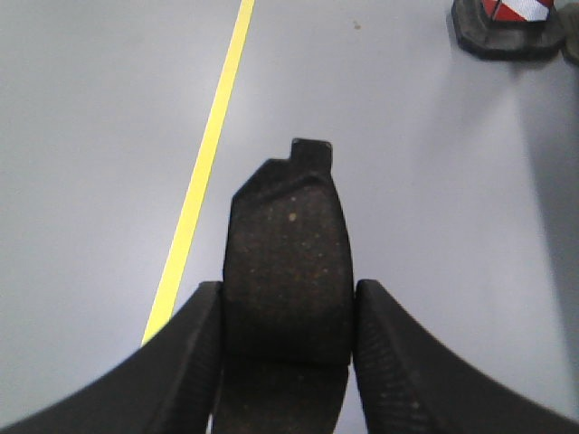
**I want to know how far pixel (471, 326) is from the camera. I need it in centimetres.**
110.0

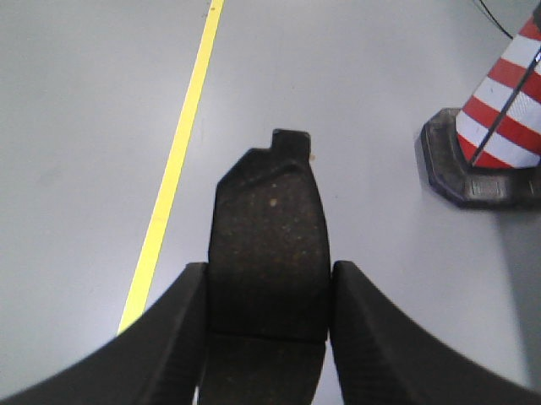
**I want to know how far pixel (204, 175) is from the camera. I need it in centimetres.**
135.9

